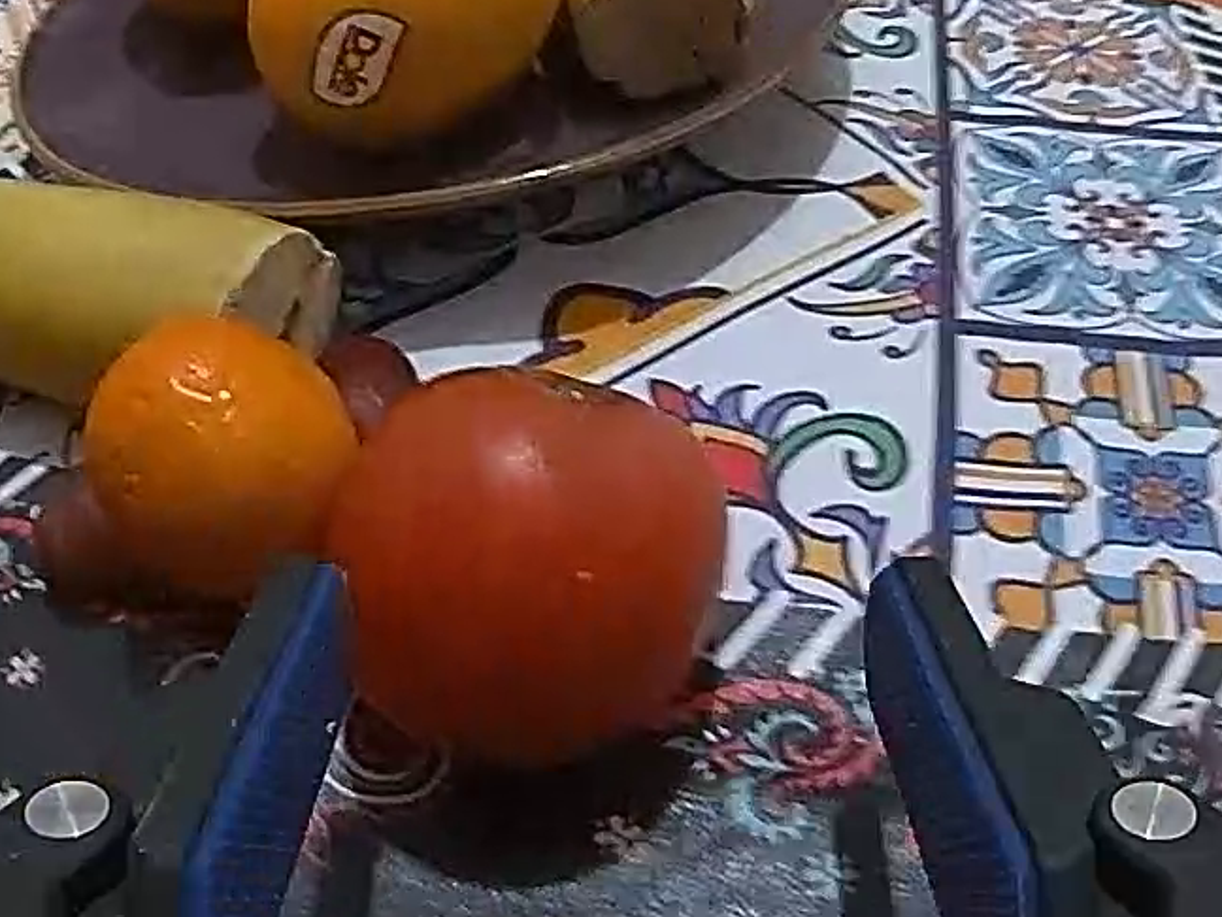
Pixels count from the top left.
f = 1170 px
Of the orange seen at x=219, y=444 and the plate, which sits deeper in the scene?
The plate
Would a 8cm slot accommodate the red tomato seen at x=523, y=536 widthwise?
Yes
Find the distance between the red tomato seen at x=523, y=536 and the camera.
11.8cm
